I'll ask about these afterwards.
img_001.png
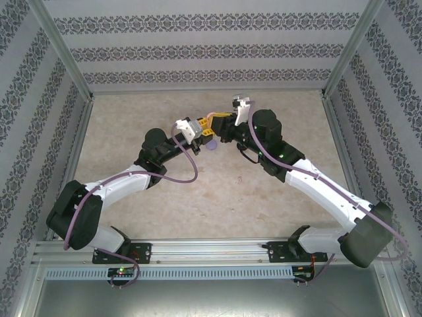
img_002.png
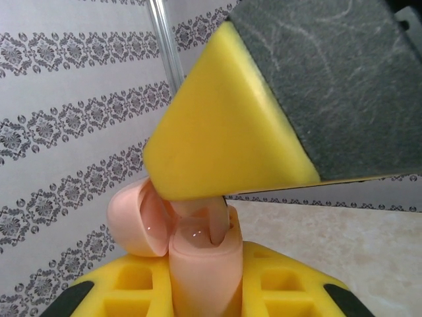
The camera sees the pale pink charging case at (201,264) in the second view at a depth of 2.4 inches.
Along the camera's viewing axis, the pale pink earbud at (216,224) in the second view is 2.8 inches out.
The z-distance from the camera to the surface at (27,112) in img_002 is 18.1 inches.
